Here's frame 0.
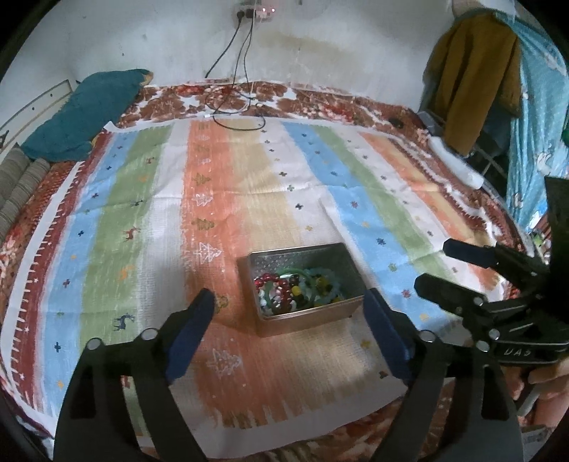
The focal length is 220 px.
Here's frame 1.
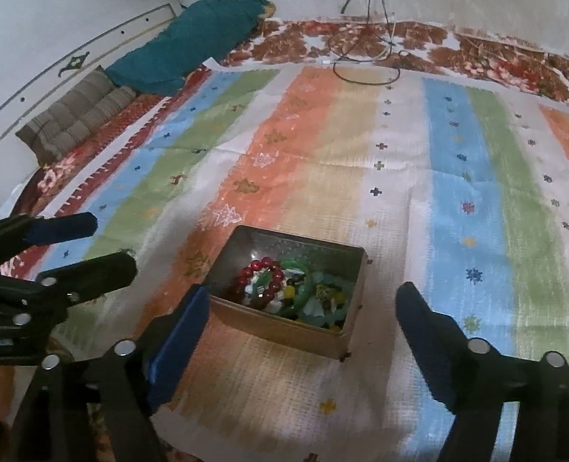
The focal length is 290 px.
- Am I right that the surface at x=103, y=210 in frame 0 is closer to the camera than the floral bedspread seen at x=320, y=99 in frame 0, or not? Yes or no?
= Yes
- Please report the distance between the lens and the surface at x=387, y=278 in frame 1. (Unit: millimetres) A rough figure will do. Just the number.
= 309
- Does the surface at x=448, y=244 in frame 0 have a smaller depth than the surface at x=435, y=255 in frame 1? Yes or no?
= Yes
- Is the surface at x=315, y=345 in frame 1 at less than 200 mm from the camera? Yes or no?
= No
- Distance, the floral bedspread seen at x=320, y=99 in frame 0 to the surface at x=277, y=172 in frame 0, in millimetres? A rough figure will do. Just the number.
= 671
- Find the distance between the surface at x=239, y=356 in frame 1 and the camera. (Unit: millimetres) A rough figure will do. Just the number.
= 277
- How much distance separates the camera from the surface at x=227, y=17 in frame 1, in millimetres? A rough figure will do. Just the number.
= 841
